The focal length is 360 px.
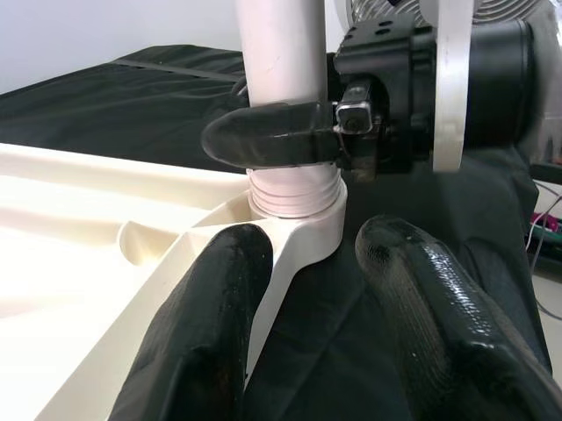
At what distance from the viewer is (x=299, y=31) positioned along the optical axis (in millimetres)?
152

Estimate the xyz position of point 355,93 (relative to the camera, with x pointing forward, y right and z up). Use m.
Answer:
(0.130, 0.025, 0.042)

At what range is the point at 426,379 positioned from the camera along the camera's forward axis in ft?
0.201

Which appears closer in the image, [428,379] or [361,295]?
[428,379]

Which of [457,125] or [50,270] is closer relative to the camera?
[457,125]

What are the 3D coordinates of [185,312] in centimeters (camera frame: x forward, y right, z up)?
(6.2, -1.7, -1.8)

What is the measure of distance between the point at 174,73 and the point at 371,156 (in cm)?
48.9

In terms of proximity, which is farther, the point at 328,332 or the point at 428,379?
the point at 328,332

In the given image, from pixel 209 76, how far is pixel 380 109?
0.439 m

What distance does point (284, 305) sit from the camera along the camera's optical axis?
0.196 meters

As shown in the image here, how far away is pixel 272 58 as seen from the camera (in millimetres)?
157

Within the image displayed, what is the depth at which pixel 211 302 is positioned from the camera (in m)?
0.064

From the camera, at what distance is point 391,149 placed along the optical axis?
0.463 ft

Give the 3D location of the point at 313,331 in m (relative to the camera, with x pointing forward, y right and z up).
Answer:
(0.182, 0.014, -0.062)

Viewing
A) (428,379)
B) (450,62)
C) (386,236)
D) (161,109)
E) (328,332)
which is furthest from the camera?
(161,109)

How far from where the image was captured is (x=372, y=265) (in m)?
0.089

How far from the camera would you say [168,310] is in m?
0.065

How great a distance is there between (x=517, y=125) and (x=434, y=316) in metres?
0.099

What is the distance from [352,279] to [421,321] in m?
0.143

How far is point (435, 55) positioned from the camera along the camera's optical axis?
0.122 m

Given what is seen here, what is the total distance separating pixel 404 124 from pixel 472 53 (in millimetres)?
31

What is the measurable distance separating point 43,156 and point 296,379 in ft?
0.770

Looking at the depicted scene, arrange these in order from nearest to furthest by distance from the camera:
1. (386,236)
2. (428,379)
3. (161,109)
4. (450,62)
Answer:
(428,379)
(386,236)
(450,62)
(161,109)
